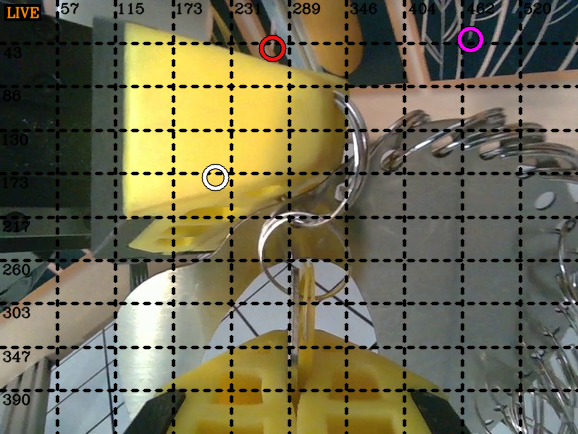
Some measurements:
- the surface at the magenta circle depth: 447 millimeters
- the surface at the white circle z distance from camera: 59 millimeters
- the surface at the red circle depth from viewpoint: 703 millimeters
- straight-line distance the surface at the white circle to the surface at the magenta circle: 508 millimeters
